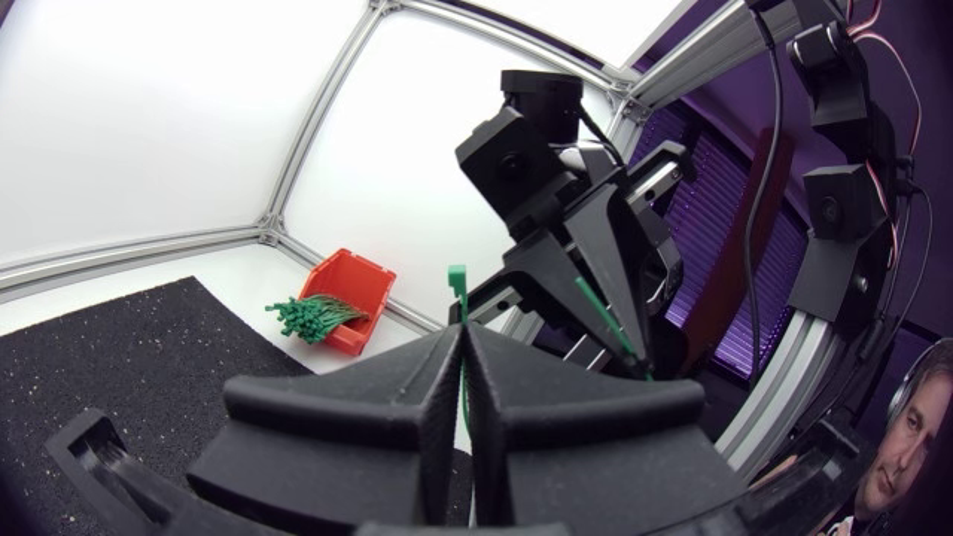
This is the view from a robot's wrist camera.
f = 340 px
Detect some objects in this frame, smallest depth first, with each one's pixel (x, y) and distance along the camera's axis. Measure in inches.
red plastic bin: [347, 276]; 28.7 in
purple window blind: [700, 215]; 91.4 in

